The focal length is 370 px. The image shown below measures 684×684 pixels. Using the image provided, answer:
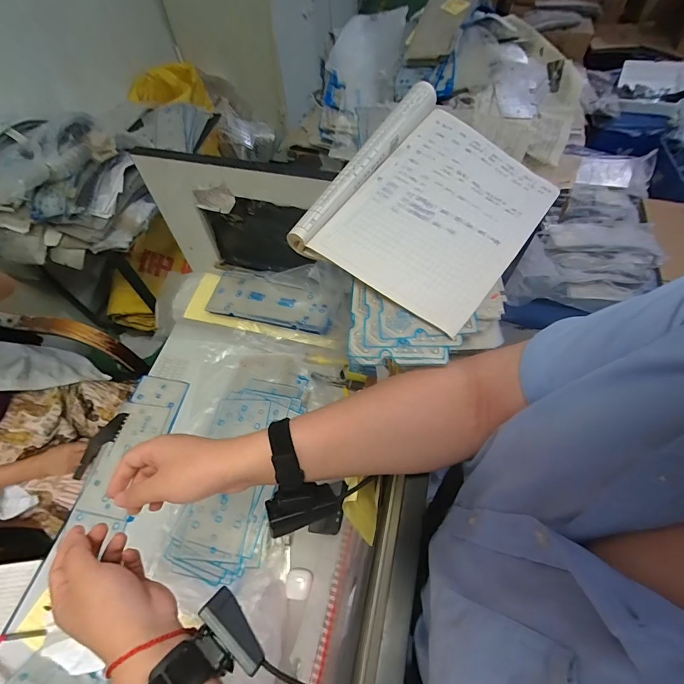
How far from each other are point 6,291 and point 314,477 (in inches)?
31.10

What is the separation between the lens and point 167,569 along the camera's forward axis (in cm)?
61.8

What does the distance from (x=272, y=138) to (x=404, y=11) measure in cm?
131.3

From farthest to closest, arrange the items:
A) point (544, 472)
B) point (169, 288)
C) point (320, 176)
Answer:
point (169, 288) → point (320, 176) → point (544, 472)

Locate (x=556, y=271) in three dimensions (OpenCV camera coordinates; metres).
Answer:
(0.832, -0.273, 1.444)

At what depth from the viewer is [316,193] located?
0.660 metres

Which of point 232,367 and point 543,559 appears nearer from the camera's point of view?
point 543,559

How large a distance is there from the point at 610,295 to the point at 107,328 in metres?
2.282

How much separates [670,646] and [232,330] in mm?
836

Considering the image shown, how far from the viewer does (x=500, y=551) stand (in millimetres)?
261

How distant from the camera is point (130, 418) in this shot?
0.794 m

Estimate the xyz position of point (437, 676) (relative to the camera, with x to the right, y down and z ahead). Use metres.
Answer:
(0.059, 0.205, 0.227)

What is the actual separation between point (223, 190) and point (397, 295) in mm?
496

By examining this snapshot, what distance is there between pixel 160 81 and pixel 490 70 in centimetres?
153.8

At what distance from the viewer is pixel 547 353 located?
0.297 metres

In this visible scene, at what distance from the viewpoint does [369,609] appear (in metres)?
0.435

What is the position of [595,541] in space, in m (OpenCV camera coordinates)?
(0.141, 0.111, 0.207)

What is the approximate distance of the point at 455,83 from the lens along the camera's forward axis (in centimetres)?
101.4

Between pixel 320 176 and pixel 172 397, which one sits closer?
pixel 320 176

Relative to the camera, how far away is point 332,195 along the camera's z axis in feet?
1.394

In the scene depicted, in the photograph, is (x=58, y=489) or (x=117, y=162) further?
(x=117, y=162)

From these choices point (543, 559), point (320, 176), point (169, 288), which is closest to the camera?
point (543, 559)

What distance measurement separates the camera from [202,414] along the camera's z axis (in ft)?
2.567
